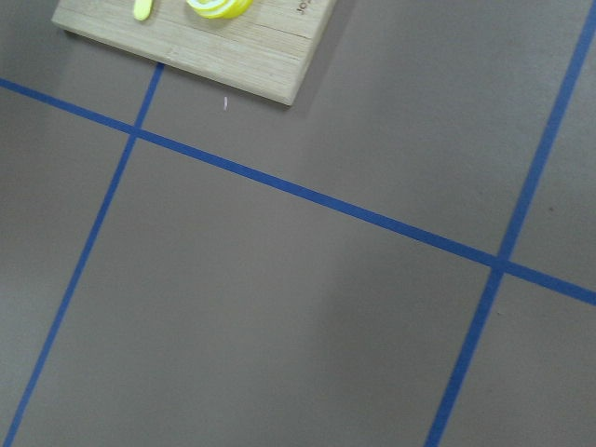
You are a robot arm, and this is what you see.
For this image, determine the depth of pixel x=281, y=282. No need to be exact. Around 41cm.
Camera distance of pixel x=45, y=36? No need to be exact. 54cm or so.
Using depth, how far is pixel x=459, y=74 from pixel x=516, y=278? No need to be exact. Best guess: 19cm.
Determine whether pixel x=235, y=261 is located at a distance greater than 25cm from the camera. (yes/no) yes
